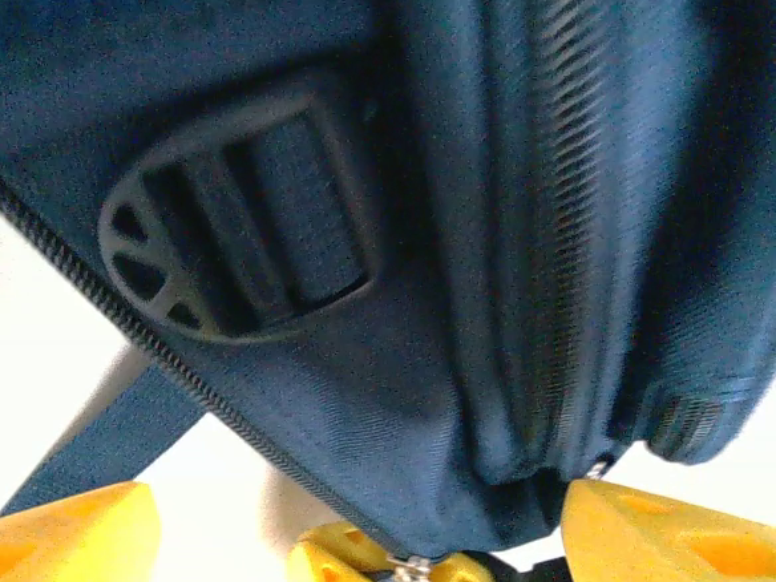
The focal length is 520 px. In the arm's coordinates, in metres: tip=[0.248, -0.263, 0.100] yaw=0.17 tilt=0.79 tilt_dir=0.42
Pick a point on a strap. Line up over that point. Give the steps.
Strap: pixel (154, 412)
Where the gripper would land: (172, 389)
Offset right in the image ≈ -0.005 m
Offset up in the image ≈ -0.005 m
Image right, in the arm's axes = (cos(yaw), sin(yaw)) = (cos(0.17), sin(0.17)) = (0.986, 0.169)
Image up, in the arm's axes = (-sin(yaw), cos(yaw)) = (-0.169, 0.986)
Move = offset right · image right + offset up · image up = -0.005 · (0.986, 0.169) + (-0.005) · (-0.169, 0.986) = (-0.004, -0.006) m
Target = tip + move = (0.248, -0.263) + (-0.004, -0.006) = (0.244, -0.269) m
Length of the move = √((-0.004)² + (-0.006)²) = 0.007 m
Lined up to begin with (within 0.02 m)? 0.007 < 0.02, so yes
